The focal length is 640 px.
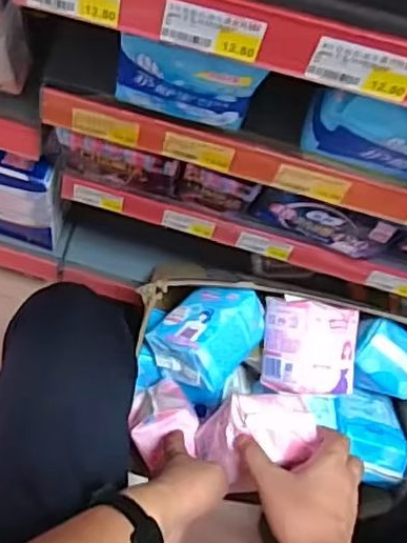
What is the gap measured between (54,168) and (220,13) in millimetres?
445

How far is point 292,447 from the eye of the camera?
2.148 ft

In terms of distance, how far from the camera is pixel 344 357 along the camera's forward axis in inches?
30.38

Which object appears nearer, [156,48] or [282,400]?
[156,48]

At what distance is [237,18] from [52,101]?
0.217m

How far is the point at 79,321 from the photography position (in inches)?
23.81

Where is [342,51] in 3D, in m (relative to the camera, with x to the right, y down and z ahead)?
(0.077, -0.127, 0.382)

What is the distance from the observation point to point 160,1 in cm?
37.4

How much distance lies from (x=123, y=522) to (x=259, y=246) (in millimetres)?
363

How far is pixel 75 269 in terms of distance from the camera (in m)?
0.977

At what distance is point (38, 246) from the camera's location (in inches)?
37.08

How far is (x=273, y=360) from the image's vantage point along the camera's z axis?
77.0cm

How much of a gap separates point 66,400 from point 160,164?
0.795 feet

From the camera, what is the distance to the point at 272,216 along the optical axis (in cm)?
70.4

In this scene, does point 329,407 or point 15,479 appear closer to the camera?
point 15,479

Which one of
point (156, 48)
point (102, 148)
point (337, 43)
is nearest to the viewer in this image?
point (337, 43)

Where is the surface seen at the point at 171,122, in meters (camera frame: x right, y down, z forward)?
(-0.028, -0.124, 0.529)

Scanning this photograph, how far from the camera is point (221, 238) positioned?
753 millimetres

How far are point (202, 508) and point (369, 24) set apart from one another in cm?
40.9

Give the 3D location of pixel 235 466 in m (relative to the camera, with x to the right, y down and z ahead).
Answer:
(0.028, 0.194, 0.656)

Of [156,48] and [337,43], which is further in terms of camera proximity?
[156,48]

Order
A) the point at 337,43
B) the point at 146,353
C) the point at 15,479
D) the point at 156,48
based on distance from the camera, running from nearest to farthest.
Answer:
1. the point at 337,43
2. the point at 156,48
3. the point at 15,479
4. the point at 146,353

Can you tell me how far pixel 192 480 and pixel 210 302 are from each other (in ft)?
0.827
